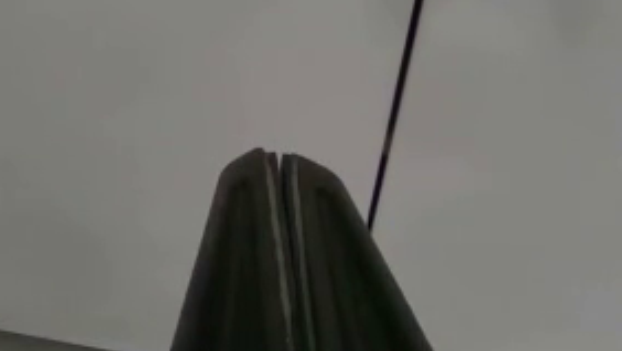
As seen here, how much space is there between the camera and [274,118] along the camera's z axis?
0.452m

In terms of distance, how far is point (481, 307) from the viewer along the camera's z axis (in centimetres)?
59.4

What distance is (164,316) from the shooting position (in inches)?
25.11

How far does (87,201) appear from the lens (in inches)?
20.80

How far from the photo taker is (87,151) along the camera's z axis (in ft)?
1.594

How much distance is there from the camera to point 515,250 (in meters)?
0.536

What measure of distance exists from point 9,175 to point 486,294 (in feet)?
1.223

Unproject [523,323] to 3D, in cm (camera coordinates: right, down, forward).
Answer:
(16.9, 12.0, 60.3)

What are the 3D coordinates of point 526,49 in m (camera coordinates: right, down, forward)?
(0.113, -0.066, 0.404)

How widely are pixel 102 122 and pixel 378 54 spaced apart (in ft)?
0.601

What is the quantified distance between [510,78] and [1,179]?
0.356m

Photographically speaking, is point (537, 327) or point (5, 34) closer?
point (5, 34)

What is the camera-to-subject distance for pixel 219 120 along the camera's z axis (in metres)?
0.456

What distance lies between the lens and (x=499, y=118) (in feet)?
1.454

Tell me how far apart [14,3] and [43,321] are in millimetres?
374

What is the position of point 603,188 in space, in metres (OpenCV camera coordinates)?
(0.181, 0.009, 0.478)

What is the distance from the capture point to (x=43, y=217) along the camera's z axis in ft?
1.795

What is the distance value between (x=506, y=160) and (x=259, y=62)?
0.166 metres

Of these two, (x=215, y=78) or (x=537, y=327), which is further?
(x=537, y=327)

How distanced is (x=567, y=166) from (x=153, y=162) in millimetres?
265
